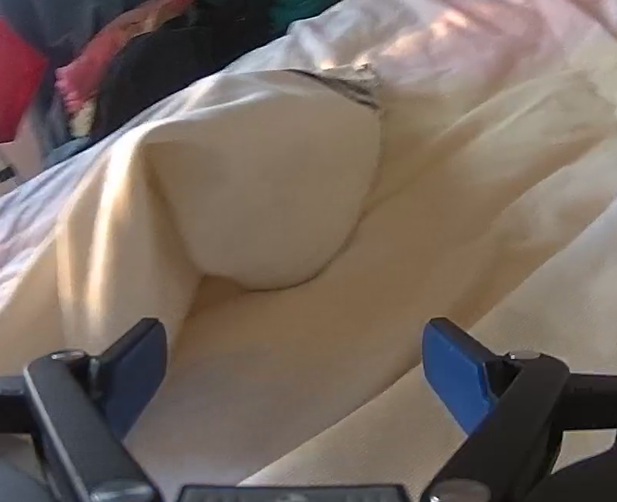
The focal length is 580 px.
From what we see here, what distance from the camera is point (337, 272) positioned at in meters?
0.281

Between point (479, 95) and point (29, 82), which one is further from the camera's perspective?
point (29, 82)

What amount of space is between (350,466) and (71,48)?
1.375 m

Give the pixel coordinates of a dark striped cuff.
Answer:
[350,87]

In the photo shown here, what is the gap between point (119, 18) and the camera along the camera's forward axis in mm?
1295

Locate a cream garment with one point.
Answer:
(251,207)

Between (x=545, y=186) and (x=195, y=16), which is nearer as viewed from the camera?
(x=545, y=186)

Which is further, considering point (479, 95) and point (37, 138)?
point (37, 138)

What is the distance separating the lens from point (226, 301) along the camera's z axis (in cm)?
29.4

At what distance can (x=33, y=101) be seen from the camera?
3.922 feet

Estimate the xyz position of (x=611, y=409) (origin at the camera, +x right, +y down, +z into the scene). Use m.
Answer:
(0.052, 0.028, 0.087)

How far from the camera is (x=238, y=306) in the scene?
0.288 m

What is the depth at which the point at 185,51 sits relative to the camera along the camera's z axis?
98.9cm

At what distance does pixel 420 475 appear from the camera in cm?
17.4

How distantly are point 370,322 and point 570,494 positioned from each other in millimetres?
190

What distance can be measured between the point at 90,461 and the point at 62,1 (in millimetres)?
1510

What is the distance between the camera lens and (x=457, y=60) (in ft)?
1.304

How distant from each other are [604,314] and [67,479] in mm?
187

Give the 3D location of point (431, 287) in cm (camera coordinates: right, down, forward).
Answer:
(5.3, 1.6, 24.7)
